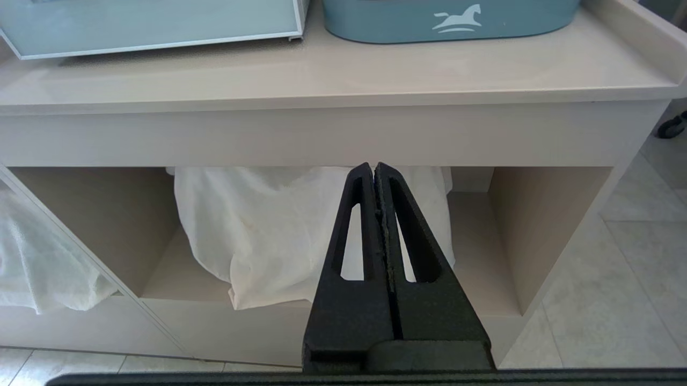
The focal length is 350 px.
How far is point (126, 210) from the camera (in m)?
0.735
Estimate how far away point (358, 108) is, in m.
0.364
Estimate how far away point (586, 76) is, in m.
0.341
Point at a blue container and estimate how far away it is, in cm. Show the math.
Position in the image: (363, 20)
Edges: (325, 21), (570, 21)
Apparent size = 570 − 325 = 245 px
True size ≈ 30.3 cm
Distance from the camera = focal length × true size / apparent size = 350 × 30.3 / 245 = 43.3 cm
